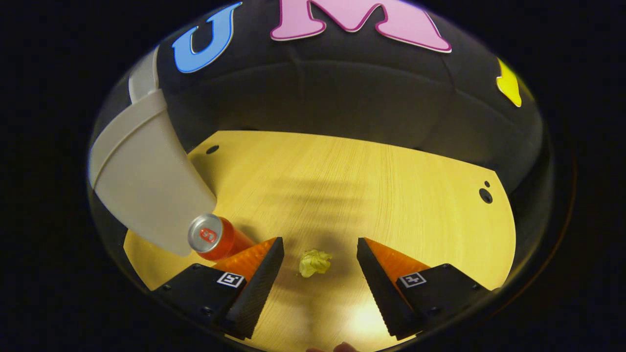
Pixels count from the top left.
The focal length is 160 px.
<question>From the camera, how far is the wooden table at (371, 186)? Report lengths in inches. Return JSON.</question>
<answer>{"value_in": 11.1}</answer>
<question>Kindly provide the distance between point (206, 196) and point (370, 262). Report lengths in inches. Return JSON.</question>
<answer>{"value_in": 11.2}</answer>
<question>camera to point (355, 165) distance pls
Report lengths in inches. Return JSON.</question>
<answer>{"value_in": 12.7}</answer>
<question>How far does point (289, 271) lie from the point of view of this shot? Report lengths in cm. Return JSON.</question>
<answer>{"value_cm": 17.9}</answer>
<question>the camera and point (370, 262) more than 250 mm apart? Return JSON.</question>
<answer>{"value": false}</answer>
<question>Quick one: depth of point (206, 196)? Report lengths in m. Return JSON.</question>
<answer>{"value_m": 0.239}</answer>
